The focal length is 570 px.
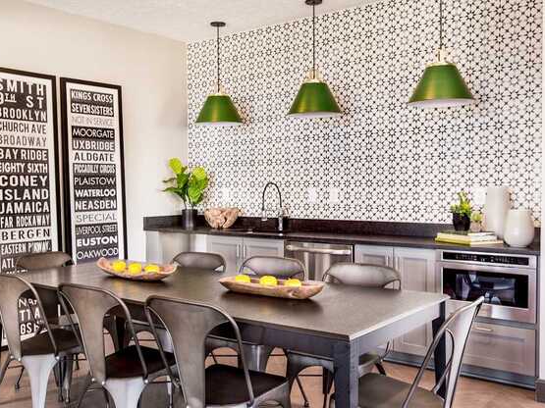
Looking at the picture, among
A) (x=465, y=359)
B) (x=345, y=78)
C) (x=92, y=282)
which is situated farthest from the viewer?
(x=345, y=78)

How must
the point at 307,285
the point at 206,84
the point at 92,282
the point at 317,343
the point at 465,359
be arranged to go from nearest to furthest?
the point at 317,343 → the point at 307,285 → the point at 92,282 → the point at 465,359 → the point at 206,84

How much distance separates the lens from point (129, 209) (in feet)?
19.2

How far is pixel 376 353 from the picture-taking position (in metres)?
3.17

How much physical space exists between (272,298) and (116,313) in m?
0.78

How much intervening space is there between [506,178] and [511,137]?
11.9 inches

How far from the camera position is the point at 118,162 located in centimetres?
568

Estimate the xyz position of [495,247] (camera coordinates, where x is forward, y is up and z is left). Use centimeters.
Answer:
(389, -29, -149)

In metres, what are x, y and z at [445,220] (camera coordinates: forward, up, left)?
(4.70, -0.13, -1.40)

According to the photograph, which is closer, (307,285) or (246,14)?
(307,285)

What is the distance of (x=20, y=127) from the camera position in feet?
15.9

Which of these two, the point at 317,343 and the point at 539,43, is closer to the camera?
the point at 317,343

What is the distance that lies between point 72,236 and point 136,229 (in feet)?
2.68

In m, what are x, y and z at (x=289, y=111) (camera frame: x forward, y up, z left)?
(5.09, 0.82, -0.15)

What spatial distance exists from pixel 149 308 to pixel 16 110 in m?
3.15

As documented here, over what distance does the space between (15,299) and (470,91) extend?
3.53 metres

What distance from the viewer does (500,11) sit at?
4.36 meters

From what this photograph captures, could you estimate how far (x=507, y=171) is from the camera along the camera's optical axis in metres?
4.38

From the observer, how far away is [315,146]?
5.43m

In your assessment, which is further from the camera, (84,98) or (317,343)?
(84,98)

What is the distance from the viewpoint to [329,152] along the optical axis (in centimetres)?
534

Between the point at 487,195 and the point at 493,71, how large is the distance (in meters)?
0.95

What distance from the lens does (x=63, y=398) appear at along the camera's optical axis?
143 inches
